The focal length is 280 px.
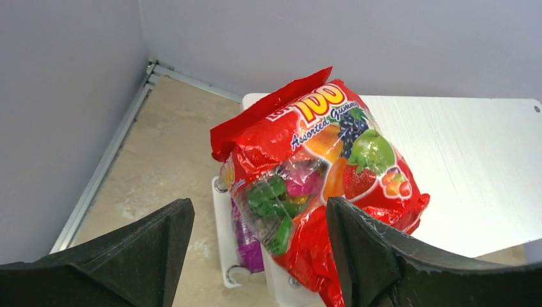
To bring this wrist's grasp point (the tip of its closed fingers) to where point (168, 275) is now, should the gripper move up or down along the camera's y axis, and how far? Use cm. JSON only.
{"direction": "down", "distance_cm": 2.4}

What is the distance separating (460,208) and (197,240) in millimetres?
441

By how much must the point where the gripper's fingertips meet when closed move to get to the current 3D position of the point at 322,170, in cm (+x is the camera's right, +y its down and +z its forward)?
(4.1, -1.5, 4.7)

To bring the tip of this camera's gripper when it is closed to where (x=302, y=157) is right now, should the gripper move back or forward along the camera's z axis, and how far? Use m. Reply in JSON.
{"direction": "forward", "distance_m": 0.047}

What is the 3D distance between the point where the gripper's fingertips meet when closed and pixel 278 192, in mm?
40

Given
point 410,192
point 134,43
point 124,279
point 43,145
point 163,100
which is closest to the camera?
point 124,279

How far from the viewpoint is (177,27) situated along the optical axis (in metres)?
0.558

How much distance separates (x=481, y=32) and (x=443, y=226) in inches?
13.52

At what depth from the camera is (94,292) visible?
66 mm

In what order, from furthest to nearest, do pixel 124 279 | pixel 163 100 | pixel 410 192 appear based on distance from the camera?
pixel 163 100, pixel 410 192, pixel 124 279

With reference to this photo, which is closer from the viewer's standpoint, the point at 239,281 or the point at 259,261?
the point at 259,261

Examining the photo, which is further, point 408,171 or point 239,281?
point 239,281

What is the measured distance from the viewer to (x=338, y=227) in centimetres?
12.6

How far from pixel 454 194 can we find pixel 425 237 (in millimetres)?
76

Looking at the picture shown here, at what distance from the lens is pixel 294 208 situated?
187mm

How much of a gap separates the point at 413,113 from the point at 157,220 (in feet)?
1.099

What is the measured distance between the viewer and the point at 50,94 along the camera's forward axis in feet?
1.157

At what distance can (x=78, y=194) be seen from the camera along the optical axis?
0.505 metres

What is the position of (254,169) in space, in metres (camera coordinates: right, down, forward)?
(-0.015, 0.009, 0.190)

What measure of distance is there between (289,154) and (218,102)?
19.96 inches

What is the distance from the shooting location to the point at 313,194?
19.2 cm

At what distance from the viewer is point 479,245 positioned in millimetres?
299

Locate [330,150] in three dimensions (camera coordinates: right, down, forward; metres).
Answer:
(0.040, -0.004, 0.200)

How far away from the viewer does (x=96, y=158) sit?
0.535 m

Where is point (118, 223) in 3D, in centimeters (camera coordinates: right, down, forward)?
(-29.0, 12.5, 50.4)

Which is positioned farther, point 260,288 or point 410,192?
point 260,288

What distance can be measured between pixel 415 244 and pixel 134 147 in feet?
1.923
